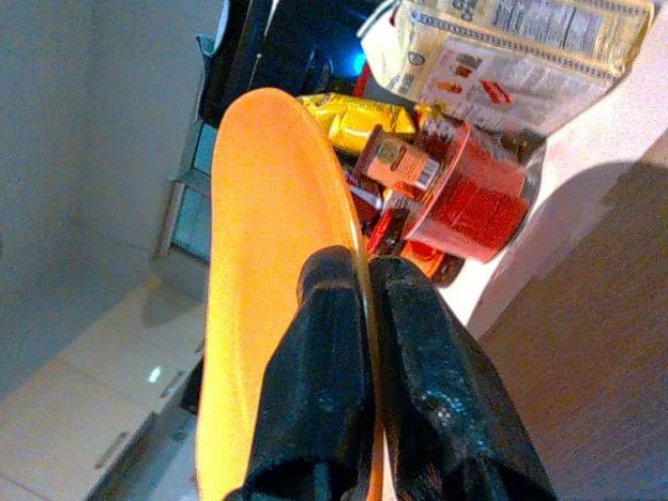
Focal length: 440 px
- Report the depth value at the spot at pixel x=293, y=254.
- 173 mm.
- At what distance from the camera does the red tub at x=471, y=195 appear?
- 370 mm.
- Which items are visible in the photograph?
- The view includes black gripper fingers, a curved plate-like object, a container of wrapped items, a printed package and drawers or cabinets in the background.
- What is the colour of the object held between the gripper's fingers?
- The held object is orange.
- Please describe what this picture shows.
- A gripper with black fingers holds a thin, curved object by its edge, while a container of packaged items and a printed package rest on a surface nearby.
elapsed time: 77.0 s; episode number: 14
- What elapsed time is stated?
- 77.0 s
